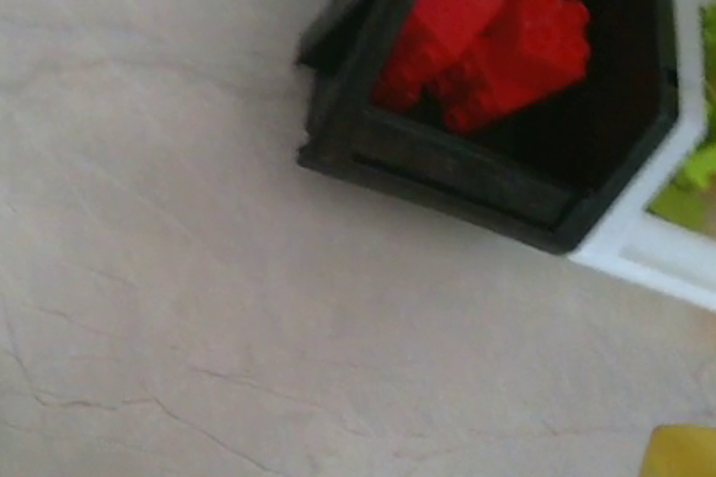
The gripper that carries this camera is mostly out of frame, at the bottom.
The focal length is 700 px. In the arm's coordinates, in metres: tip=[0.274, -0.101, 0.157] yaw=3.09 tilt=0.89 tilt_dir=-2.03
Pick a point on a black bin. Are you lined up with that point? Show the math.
Black bin: at (437, 173)
Where the gripper would land if lowered straight down: (87, 458)
Offset right in the image ~ 0.106 m
Offset up in the image ~ 0.095 m
Image right, in the arm's axes = (cos(yaw), sin(yaw)) = (cos(3.09), sin(3.09)) = (-0.999, 0.052)
Image up, in the arm's axes = (-sin(yaw), cos(yaw)) = (-0.052, -0.999)
Move = offset right * image right + offset up * image up = 0.106 * (-0.999, 0.052) + 0.095 * (-0.052, -0.999) = (-0.111, -0.089) m
New position = tip + move = (0.274, -0.101) + (-0.111, -0.089) = (0.163, -0.190) m
Length of the move = sqrt((-0.111)**2 + (-0.089)**2) = 0.142 m
Lined up (within 0.02 m)? 0.142 >= 0.02, so no
